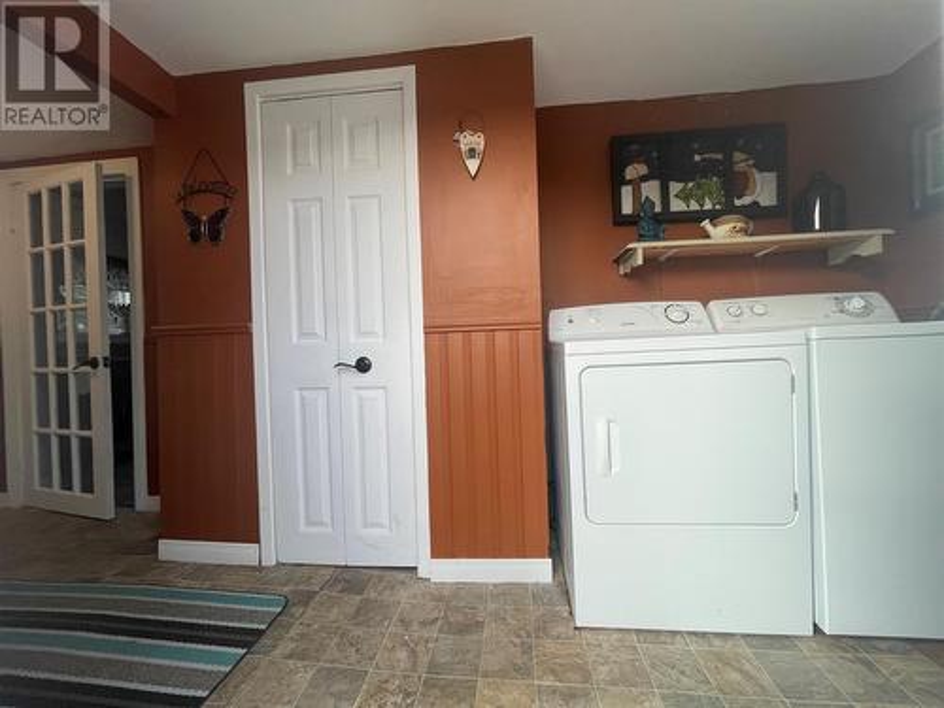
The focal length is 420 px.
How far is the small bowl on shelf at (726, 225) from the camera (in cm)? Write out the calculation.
Opposite edges: (701, 229), (752, 222)
Actual span ≈ 23.8 cm
Span in pixels = sqrt((752 - 701)^2 + (229 - 222)^2) = 51 px
Distance from the camera = focal length * actual span / span in pixels = 420 * 23.8 / 51 = 196.0 cm
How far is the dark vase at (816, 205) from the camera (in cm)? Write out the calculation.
Opposite edges: (819, 171), (819, 232)
Actual span ≈ 29.5 cm
Span in pixels = 232 - 171 = 61 px
Distance from the camera = focal length * actual span / span in pixels = 420 * 29.5 / 61 = 203.1 cm
